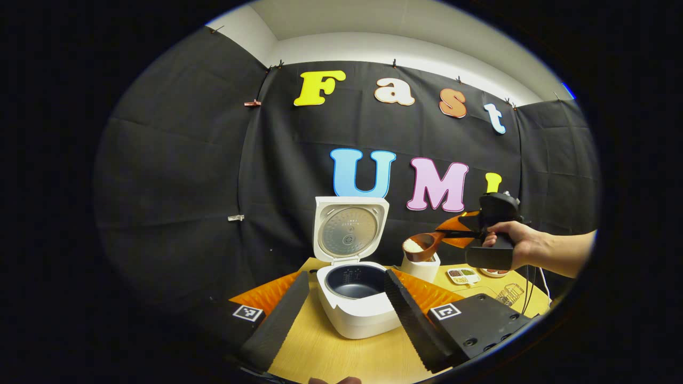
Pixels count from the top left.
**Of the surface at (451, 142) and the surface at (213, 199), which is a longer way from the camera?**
The surface at (451, 142)

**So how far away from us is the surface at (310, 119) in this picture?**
82.5 centimeters

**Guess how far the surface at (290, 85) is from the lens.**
80.8 centimeters

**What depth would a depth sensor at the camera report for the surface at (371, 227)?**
54.3 centimeters

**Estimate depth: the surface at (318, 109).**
81.7 centimeters

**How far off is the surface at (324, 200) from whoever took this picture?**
46.0 centimeters

